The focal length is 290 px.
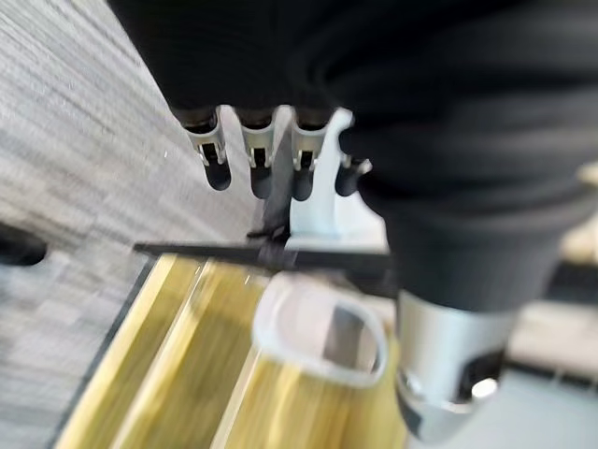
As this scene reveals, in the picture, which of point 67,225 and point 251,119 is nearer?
point 251,119

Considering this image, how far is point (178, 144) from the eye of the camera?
674mm

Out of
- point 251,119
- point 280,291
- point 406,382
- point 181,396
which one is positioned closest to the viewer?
point 406,382

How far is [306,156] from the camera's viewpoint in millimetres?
142

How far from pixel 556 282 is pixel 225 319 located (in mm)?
403

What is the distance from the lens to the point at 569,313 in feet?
0.535

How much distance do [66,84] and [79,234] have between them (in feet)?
0.901

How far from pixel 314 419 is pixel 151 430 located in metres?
0.219

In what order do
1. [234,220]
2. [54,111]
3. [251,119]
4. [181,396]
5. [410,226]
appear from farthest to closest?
[234,220] → [54,111] → [181,396] → [251,119] → [410,226]

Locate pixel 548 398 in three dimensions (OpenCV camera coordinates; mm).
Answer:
(276, 180, 328)

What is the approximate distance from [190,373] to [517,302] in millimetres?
451

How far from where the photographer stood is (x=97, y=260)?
22.65 inches

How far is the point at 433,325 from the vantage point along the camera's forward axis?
70mm

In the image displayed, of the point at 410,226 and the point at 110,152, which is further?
the point at 110,152

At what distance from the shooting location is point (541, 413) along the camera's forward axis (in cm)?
32.9

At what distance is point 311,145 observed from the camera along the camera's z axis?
13.0 centimetres

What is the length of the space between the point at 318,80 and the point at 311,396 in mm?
390

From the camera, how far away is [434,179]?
0.173ft

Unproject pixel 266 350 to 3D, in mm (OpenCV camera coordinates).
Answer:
(-39, 110, 293)

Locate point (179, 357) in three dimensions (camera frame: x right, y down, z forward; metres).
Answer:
(-0.177, 0.165, 0.413)

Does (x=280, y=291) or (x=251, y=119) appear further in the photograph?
(x=280, y=291)

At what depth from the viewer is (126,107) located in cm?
59.7

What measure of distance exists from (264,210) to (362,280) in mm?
631
